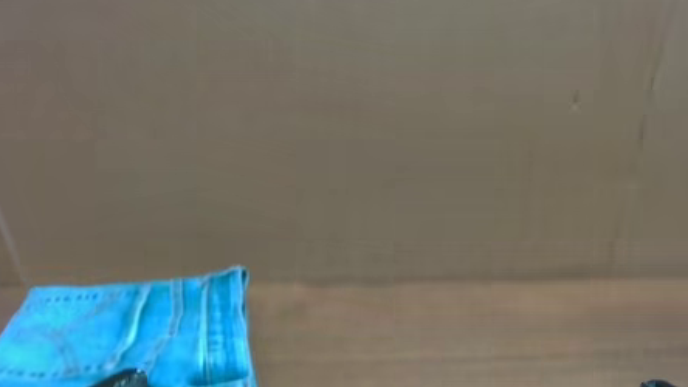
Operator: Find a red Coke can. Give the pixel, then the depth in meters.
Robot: I can't spot any red Coke can.
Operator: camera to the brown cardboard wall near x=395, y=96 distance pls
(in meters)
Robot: About 0.602 m.
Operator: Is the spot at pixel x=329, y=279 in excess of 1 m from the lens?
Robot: No.
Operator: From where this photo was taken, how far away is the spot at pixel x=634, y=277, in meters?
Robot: Approximately 0.684 m.
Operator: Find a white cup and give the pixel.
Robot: I can't spot any white cup.
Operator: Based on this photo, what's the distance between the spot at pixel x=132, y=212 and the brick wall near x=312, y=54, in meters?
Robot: I don't see the brick wall anywhere in the frame.
